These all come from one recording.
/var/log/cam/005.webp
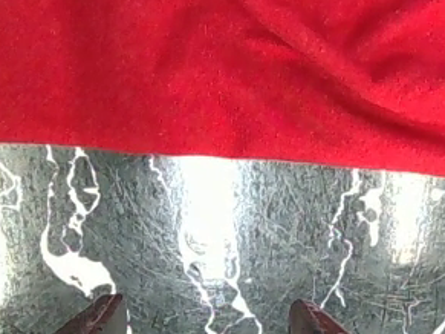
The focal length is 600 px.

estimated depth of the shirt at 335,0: 22.3 cm
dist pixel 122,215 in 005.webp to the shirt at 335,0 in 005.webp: 11.3 cm
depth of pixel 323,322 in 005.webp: 11.9 cm
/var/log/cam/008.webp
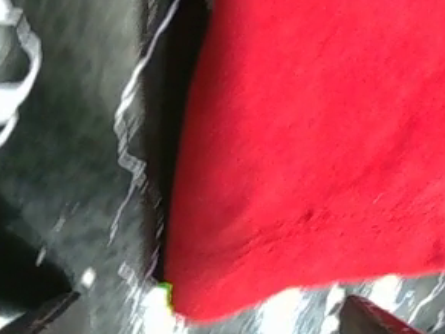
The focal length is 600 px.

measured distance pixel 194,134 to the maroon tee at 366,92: 4.7 cm
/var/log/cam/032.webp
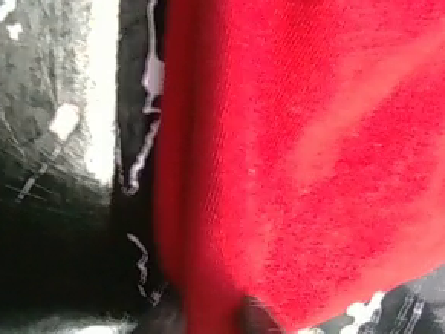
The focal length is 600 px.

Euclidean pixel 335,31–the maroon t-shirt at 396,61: 2.8 cm
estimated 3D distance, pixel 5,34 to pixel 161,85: 3.3 cm
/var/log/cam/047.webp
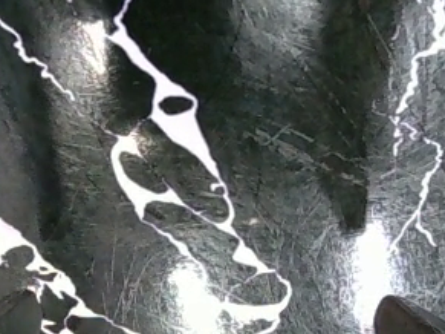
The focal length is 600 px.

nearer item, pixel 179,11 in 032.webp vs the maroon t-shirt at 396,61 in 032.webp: pixel 179,11 in 032.webp
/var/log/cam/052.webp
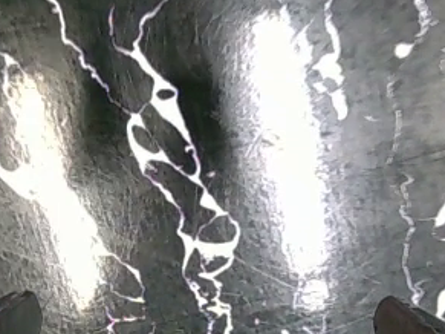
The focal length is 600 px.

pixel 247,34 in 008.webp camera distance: 12.9 cm
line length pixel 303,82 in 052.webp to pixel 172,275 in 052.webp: 9.9 cm
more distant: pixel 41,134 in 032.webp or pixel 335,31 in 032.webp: pixel 335,31 in 032.webp
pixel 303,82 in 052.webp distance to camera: 24.6 cm
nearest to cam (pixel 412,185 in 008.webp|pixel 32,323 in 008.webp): pixel 32,323 in 008.webp
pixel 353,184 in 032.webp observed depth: 15.4 cm
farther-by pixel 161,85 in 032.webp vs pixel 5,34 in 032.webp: 2.4 cm
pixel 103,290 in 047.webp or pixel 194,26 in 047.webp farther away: pixel 103,290 in 047.webp
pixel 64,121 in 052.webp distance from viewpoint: 23.9 cm
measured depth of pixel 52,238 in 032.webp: 11.6 cm
